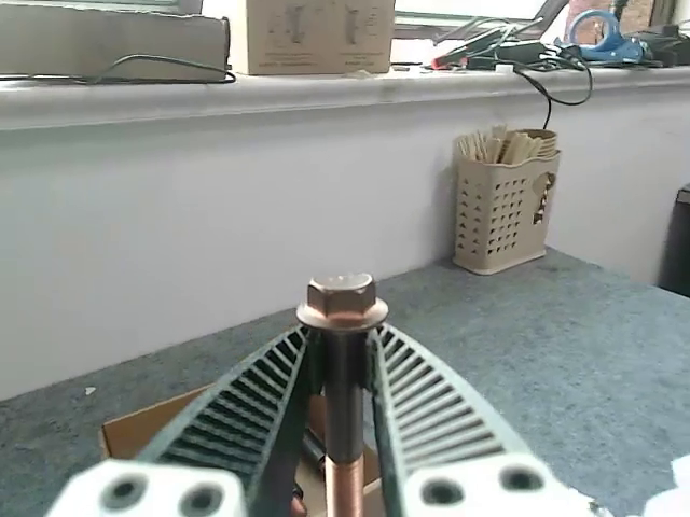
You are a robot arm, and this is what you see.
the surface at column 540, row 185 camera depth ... 26.8 inches
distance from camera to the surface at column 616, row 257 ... 40.6 inches
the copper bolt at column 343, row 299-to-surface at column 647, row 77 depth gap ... 27.2 inches
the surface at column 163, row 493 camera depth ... 2.9 inches
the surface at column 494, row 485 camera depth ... 2.9 inches
